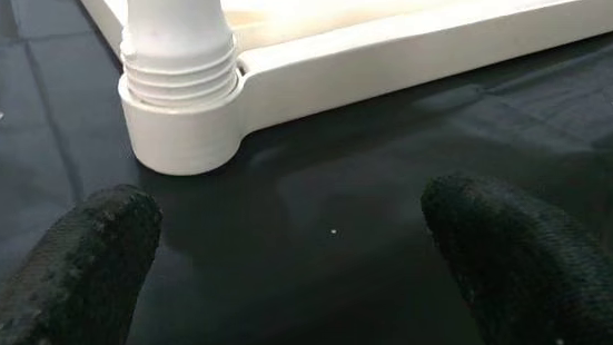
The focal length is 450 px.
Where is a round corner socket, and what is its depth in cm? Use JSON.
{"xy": [190, 140], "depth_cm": 18.9}
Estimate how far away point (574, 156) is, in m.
0.231
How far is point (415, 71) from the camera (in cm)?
26.5
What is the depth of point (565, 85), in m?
0.290
